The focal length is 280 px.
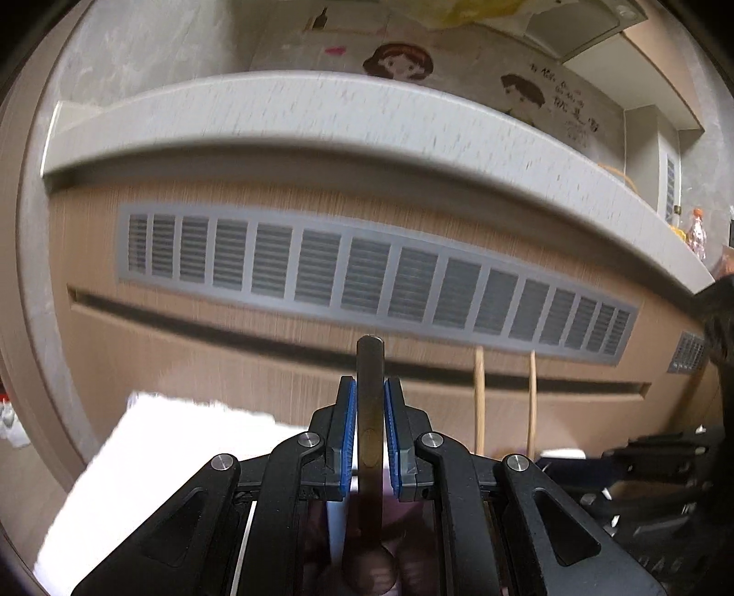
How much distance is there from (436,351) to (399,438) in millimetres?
160

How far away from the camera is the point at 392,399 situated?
100 millimetres

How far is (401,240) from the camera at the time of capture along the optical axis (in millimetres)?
202

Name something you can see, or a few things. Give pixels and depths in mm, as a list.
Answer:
- metal utensil handle [369, 404]: 110 mm

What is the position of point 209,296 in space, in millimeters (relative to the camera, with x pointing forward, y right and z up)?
(213, -135, 12)

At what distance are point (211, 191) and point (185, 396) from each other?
0.21m

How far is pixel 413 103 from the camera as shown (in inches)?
5.80

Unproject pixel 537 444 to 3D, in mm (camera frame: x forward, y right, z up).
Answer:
(277, 211, -168)

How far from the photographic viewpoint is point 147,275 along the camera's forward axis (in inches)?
8.07

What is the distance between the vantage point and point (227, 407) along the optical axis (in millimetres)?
252

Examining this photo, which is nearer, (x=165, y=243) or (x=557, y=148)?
(x=557, y=148)

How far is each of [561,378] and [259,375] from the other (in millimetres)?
311

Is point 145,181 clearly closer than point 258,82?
No

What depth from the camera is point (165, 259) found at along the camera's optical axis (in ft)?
0.66

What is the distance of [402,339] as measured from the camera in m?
0.23

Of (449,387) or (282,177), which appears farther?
(449,387)

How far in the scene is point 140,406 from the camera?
0.22m

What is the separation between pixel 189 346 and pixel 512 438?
0.36 metres
